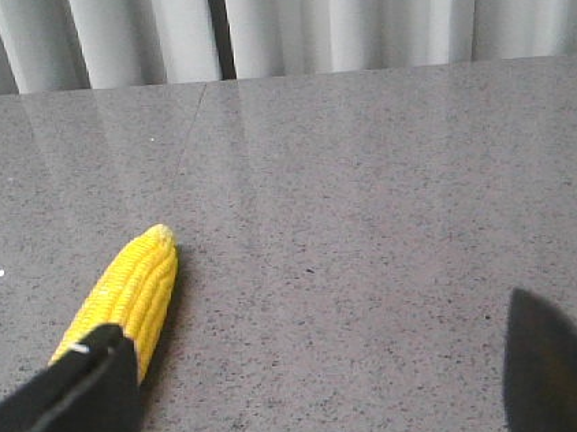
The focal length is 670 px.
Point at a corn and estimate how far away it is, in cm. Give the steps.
Position in the image: (129, 297)
Edges: (93, 289), (165, 316)
Span in pixels = √((165 - 93)² + (316 - 289)²) = 77 px
Real span ≈ 4.6 cm
Distance = focal length × real span / span in pixels = 670 × 4.6 / 77 = 40.0 cm
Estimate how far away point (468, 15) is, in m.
0.767
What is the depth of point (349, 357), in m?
0.407
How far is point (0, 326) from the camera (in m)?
0.454
